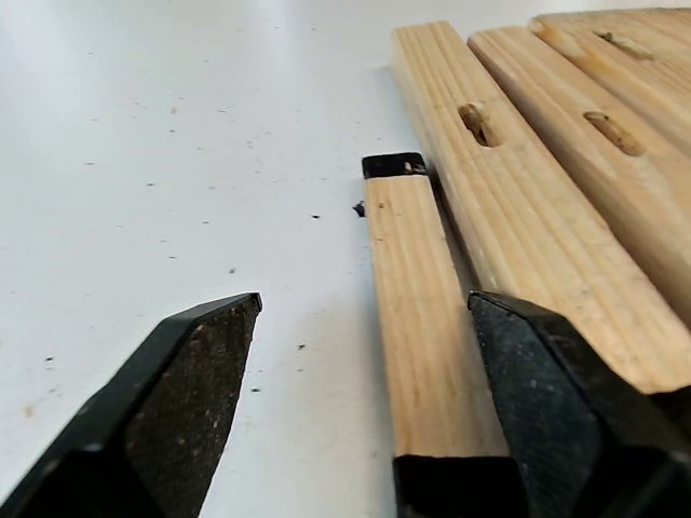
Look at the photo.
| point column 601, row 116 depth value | 12.8cm. |
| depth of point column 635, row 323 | 7.9cm. |
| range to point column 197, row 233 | 12.7cm. |
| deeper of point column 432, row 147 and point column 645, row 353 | Point column 432, row 147. |
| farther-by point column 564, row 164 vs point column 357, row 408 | 3.3cm. |
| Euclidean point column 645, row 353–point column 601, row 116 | 10.1cm. |
